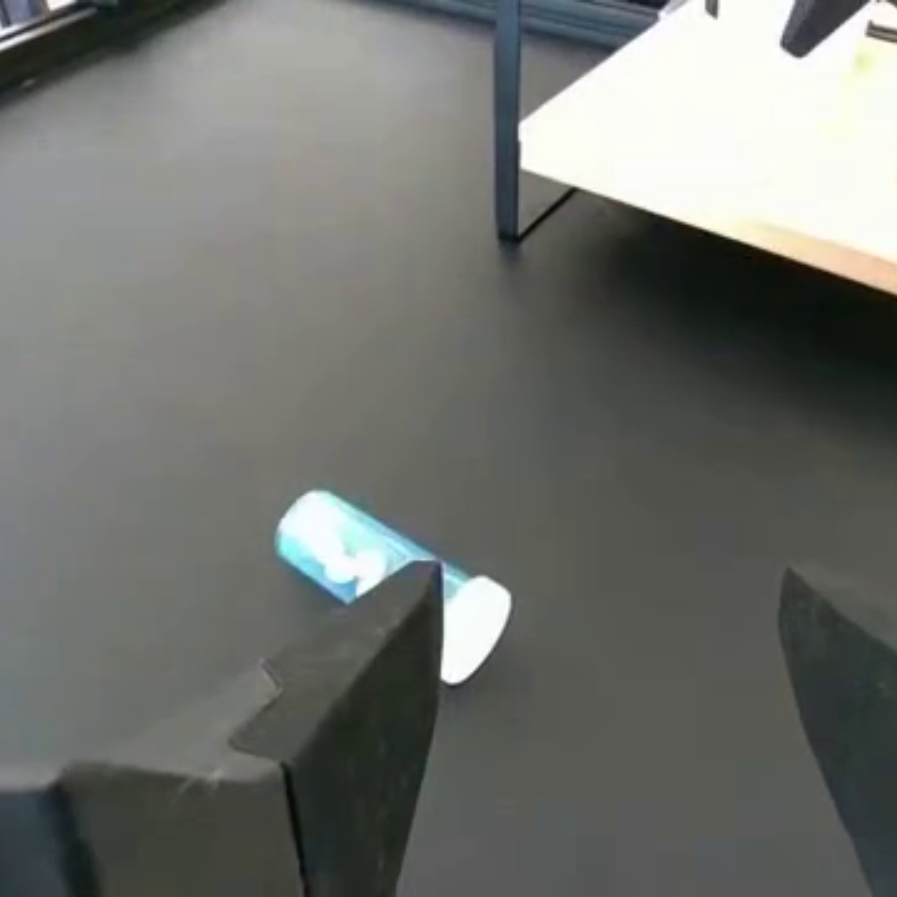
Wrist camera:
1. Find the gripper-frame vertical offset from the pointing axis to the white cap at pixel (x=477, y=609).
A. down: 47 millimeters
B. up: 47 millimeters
A. down: 47 millimeters
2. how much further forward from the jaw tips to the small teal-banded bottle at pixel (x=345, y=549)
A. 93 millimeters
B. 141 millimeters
A. 93 millimeters
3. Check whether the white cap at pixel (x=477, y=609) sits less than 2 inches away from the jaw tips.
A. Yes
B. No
B. No
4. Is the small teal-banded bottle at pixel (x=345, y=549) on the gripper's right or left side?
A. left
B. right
A. left
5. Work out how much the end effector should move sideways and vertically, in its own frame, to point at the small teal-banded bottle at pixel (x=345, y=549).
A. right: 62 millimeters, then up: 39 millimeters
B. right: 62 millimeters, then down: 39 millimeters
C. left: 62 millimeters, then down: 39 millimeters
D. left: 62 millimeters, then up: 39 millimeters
C. left: 62 millimeters, then down: 39 millimeters
